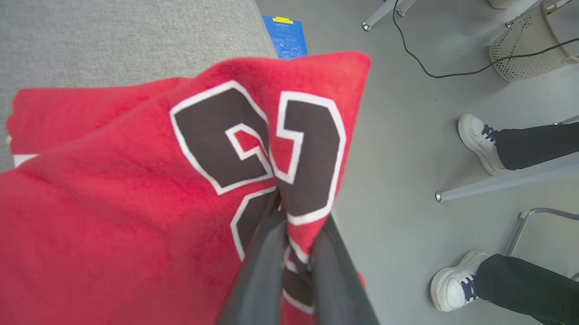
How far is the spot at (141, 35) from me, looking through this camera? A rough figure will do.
17 cm
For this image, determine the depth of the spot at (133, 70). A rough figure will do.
16 cm
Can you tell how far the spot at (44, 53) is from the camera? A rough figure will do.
14 cm
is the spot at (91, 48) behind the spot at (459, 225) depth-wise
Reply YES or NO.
NO
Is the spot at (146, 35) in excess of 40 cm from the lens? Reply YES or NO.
NO
